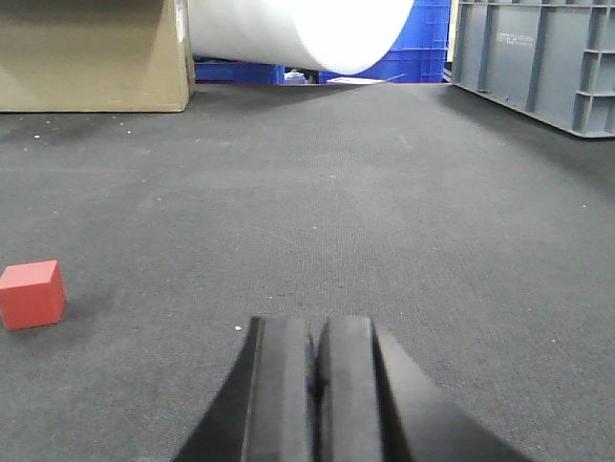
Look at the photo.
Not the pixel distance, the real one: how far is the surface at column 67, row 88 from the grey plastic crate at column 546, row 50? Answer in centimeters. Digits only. 89.1
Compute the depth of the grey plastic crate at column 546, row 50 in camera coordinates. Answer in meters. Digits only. 0.887
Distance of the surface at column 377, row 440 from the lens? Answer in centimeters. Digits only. 7.8
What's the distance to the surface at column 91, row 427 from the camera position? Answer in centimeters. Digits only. 29.9
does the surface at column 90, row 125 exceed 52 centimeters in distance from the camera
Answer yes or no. Yes
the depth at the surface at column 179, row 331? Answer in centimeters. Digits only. 38.1
